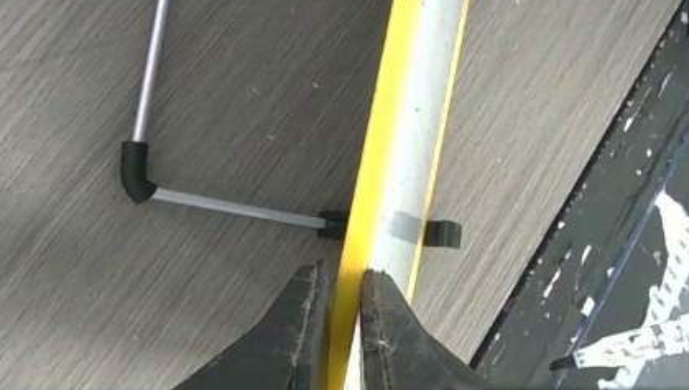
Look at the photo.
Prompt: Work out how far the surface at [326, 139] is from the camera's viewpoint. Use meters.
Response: about 0.349 meters

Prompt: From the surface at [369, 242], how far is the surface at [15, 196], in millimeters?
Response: about 187 millimeters

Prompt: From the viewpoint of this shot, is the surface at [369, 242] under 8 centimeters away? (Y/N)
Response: N

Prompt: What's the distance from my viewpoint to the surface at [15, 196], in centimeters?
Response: about 27.8 centimeters

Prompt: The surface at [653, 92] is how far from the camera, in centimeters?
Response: about 47.8 centimeters

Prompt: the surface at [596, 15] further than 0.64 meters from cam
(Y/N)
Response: N

